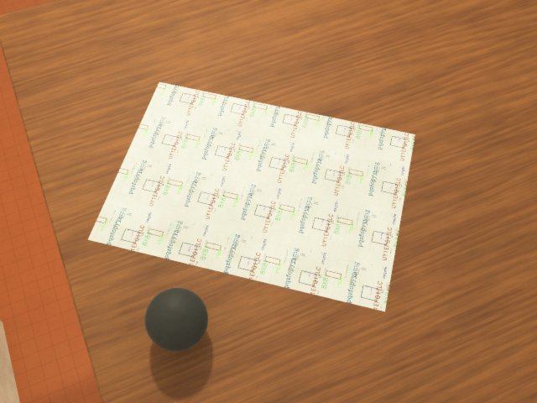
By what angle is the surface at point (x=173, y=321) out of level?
22°
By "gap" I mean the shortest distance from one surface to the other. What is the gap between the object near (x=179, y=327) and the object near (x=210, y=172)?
4.2 centimetres
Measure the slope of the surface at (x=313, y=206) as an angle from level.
0°
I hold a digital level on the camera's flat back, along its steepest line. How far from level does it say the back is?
30°
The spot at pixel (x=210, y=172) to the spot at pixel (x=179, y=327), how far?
19.2 centimetres
